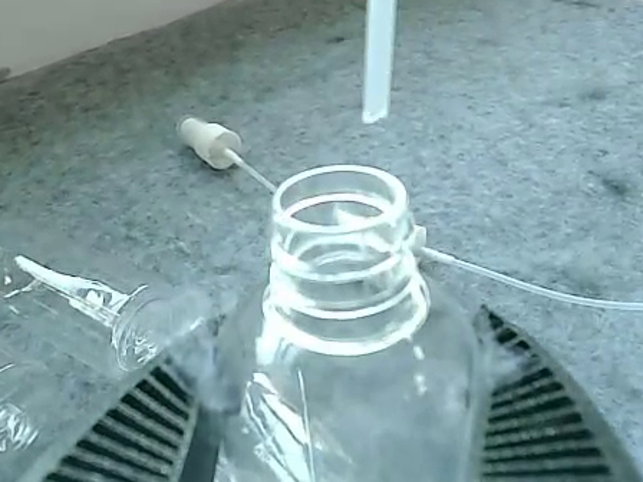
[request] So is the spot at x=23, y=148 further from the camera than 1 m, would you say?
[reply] no
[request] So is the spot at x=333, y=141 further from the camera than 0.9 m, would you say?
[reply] no
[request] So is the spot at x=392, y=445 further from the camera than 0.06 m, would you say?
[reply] yes
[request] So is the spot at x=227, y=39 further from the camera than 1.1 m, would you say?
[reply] no
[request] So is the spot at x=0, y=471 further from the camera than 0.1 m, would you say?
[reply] yes
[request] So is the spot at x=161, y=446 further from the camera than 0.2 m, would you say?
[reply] no
